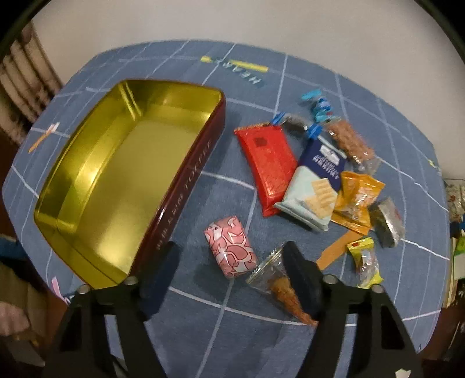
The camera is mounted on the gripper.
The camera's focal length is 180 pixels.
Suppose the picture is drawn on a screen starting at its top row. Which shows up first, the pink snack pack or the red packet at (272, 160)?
the red packet
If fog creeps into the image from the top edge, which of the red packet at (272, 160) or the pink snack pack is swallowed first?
the red packet
